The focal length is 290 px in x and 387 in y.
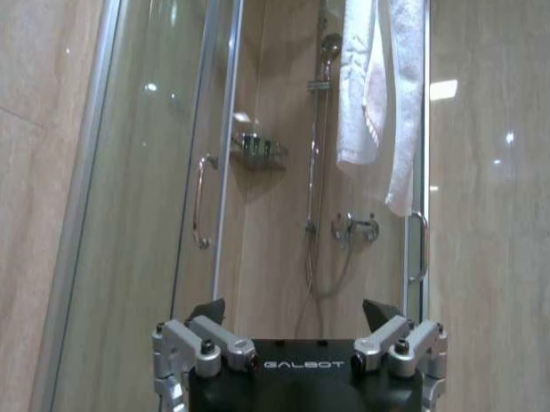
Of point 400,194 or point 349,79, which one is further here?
point 349,79

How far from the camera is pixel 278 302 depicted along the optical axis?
4.286 feet

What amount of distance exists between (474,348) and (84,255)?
3.848ft

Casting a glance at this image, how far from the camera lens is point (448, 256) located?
1.037 metres

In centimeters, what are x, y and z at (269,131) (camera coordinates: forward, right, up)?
(151.6, -3.3, 29.3)

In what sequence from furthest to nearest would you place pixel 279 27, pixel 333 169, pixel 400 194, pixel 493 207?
pixel 279 27, pixel 333 169, pixel 493 207, pixel 400 194

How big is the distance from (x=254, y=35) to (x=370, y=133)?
1232mm

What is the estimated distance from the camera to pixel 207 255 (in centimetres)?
57.5

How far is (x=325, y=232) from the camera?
50.35 inches

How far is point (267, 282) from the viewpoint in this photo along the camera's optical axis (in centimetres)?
135.4

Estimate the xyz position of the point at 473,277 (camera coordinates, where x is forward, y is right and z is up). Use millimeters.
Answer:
(989, 684, -184)

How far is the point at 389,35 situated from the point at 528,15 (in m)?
1.009

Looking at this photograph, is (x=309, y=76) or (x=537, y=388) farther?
(x=309, y=76)

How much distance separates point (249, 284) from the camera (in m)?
1.396

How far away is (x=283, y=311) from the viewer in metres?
1.286

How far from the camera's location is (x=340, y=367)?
0.402 ft

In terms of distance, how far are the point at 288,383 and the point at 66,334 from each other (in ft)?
2.485

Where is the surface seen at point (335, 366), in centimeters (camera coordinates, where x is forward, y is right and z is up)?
(12.3, 2.6, -5.1)

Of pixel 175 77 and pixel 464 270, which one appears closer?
pixel 175 77

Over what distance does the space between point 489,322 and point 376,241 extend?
16.51 inches

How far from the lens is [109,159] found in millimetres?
728

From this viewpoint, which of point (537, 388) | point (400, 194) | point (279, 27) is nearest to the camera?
point (400, 194)

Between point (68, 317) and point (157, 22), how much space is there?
1.901 feet
